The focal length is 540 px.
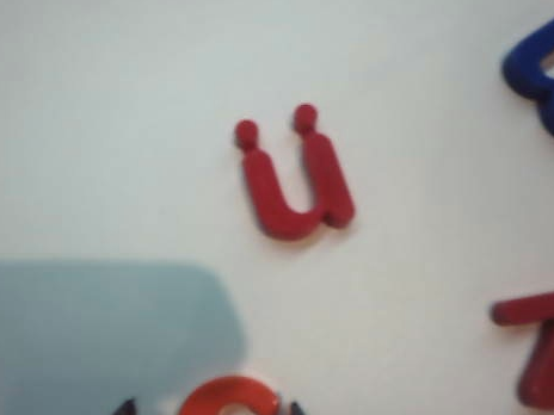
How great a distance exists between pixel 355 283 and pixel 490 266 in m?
0.030

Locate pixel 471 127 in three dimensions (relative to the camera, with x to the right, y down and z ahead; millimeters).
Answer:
(46, -19, 129)

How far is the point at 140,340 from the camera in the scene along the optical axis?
0.114 metres

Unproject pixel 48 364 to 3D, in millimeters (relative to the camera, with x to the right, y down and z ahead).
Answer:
(-47, 33, 112)

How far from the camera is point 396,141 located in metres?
0.127

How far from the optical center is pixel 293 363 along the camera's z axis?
11.4 cm

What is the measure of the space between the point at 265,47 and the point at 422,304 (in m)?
0.070

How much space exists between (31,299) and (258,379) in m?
0.051

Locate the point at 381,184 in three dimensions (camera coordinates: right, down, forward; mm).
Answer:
(24, -5, 125)

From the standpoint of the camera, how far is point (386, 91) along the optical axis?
13.0 centimetres

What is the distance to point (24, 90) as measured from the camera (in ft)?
0.412

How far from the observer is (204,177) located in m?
0.123

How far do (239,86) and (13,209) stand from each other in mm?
58

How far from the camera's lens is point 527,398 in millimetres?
113

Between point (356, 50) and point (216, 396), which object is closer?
point (216, 396)

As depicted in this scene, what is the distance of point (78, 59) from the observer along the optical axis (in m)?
0.128

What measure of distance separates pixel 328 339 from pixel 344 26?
0.075m

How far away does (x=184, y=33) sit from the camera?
0.429 feet

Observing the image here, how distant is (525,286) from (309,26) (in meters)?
0.078

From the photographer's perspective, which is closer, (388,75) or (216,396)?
(216,396)
